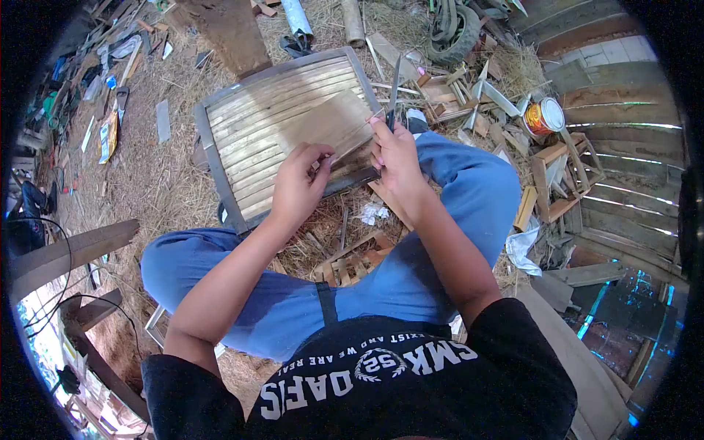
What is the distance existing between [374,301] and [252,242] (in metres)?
0.250

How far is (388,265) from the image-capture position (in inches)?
18.16

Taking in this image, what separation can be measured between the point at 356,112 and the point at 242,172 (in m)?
0.265

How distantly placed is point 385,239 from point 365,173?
31.3 centimetres

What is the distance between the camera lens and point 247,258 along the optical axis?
287 millimetres

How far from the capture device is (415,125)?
0.779 metres

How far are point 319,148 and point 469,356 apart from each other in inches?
13.69

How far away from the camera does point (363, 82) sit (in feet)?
1.460

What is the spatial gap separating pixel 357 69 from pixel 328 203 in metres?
0.470

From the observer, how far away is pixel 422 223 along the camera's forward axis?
0.360 meters

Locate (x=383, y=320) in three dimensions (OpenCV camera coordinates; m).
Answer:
(0.057, 0.182, 0.392)

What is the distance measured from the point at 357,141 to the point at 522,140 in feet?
3.669

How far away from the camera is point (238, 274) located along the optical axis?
10.93 inches

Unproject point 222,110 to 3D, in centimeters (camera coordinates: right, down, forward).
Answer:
(-29.5, -25.5, 39.9)

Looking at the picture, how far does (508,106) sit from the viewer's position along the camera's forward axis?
0.795m

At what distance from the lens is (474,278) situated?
1.142 feet

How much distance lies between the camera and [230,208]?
0.422 metres

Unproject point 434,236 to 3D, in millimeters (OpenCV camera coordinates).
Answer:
(135, 22, 359)
